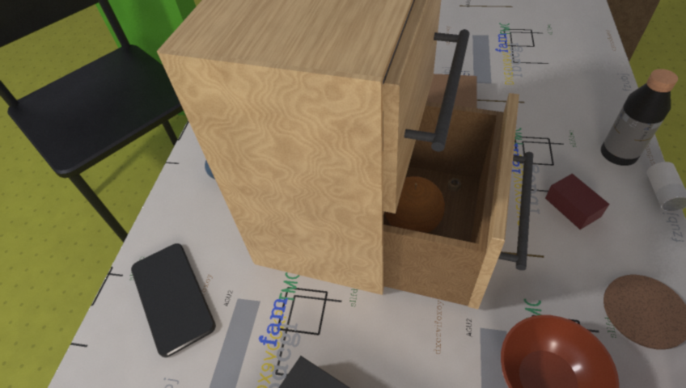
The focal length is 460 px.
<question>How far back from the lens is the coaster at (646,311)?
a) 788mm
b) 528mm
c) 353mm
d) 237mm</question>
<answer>b</answer>
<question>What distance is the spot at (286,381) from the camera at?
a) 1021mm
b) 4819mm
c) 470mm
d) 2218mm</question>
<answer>c</answer>
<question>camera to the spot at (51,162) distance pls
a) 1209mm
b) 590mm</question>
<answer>a</answer>
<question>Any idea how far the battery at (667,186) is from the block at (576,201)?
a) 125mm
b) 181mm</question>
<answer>a</answer>
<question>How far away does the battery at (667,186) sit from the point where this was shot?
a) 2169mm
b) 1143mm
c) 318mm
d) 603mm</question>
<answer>d</answer>
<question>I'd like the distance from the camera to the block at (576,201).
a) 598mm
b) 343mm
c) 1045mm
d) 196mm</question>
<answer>a</answer>
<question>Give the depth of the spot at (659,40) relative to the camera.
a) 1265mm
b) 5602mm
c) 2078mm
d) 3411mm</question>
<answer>c</answer>
